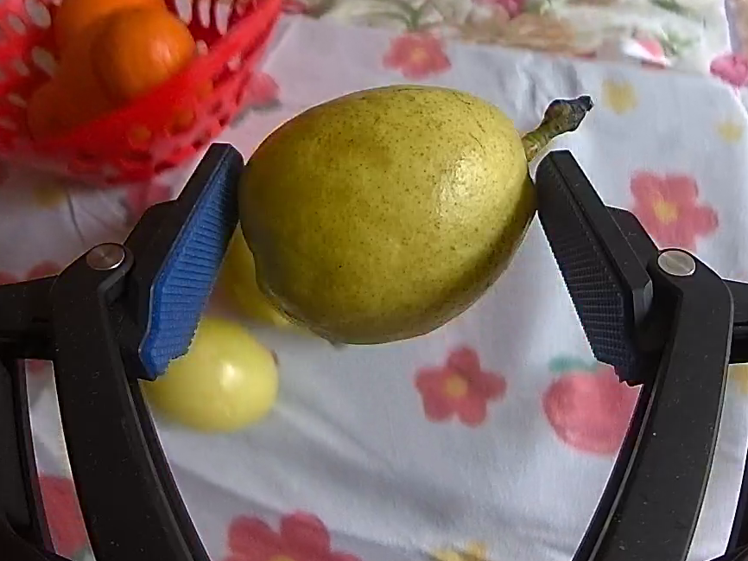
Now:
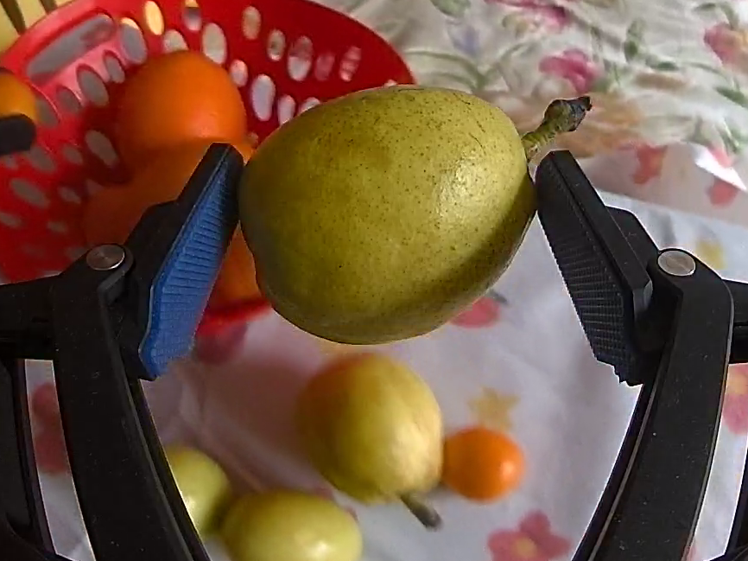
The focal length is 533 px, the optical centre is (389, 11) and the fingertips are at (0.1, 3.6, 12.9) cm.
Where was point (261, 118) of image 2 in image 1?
[184, 19]
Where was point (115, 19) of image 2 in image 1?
out of view
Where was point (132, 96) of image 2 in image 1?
[68, 12]
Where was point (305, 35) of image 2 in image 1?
out of view
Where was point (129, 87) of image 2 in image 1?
[66, 6]
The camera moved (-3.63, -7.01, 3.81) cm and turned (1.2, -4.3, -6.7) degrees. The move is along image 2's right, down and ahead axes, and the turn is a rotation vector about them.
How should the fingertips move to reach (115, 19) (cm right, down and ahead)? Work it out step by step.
Match in image 1: out of view, so can't triangulate
Depth ≈ 31.3 cm
Right of the camera ≈ -17.7 cm
Down from the camera ≈ 0.5 cm
Offset = (right, down, depth) − fingertips = (-17.7, 0.5, 31.3) − (0.1, 3.6, 12.9) = (-17.8, -3.1, 18.4) cm
Between the fingers? no
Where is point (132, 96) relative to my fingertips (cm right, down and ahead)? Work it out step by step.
Match in image 1: (68, 12)
Lens distortion: too large to triangulate
Depth ≈ 27.2 cm
Right of the camera ≈ -14.4 cm
Down from the camera ≈ 4.8 cm
Offset = (right, down, depth) − fingertips = (-14.4, 4.8, 27.2) − (0.1, 3.6, 12.9) = (-14.5, 1.2, 14.3) cm
Between the fingers? no
